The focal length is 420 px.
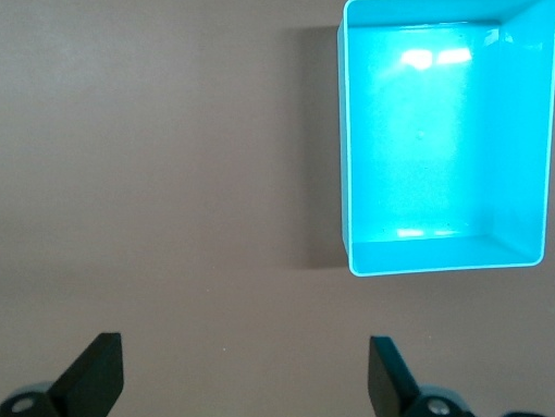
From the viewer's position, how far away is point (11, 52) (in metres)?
0.55

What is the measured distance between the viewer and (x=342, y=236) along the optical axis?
61.6cm

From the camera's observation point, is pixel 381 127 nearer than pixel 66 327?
Yes

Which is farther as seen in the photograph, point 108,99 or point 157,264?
point 157,264

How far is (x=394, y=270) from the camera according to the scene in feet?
1.73

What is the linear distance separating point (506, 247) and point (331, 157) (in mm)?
270

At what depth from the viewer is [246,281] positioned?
626 mm

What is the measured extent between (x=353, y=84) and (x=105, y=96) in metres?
0.34

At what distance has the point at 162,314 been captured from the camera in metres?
0.63

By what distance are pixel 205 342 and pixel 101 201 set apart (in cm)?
25.8

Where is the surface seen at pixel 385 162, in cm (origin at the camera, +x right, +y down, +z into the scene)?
(15.3, -6.5, 59.5)

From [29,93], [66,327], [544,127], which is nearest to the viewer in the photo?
[544,127]

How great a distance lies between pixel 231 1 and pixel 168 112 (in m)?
0.17

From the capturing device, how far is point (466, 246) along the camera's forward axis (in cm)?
58.6

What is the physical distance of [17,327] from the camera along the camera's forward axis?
0.63 meters

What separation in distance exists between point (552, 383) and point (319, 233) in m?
0.45

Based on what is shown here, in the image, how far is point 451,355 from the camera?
0.66 meters

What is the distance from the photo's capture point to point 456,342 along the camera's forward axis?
65.6 cm

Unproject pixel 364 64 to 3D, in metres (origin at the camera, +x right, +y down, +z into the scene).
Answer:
(0.118, -0.196, 0.565)

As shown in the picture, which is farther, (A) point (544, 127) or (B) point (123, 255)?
(B) point (123, 255)

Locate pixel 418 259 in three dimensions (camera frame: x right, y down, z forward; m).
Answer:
(0.184, 0.067, 0.553)

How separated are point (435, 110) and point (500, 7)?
0.14 meters

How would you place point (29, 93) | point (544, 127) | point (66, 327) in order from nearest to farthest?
point (544, 127) < point (29, 93) < point (66, 327)
